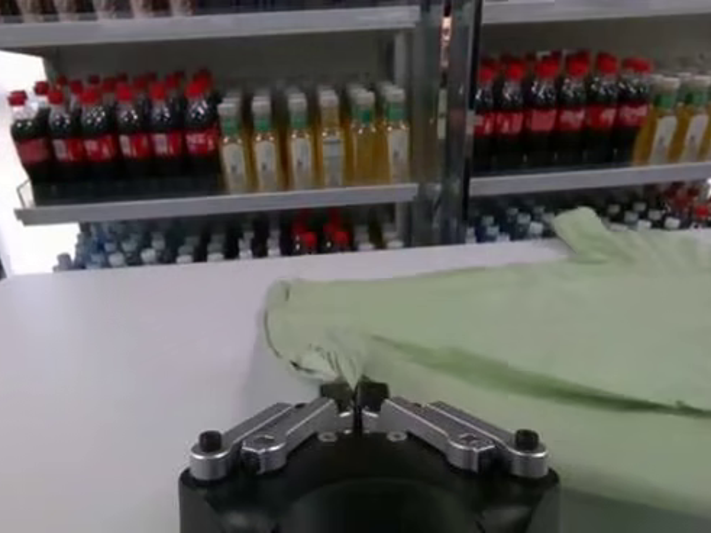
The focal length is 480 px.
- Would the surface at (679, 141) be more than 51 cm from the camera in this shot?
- Yes
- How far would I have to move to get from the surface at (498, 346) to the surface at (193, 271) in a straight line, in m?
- 0.343 m
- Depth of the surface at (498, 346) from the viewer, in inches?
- 15.7 in
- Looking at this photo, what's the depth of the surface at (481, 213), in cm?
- 136.6 cm
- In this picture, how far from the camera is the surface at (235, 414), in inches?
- 13.3 in
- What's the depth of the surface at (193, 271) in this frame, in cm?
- 54.1 cm
